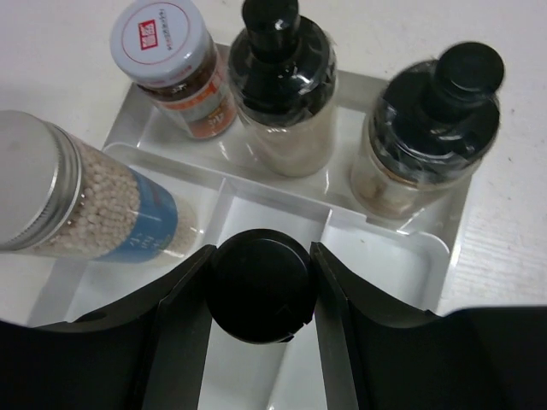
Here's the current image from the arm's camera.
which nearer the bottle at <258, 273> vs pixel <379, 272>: The bottle at <258, 273>
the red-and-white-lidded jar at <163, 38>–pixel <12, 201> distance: 0.131 metres
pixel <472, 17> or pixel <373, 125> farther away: Pixel <472, 17>
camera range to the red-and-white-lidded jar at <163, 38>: 0.205 metres
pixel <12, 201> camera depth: 0.130 metres
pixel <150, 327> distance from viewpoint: 0.071 metres
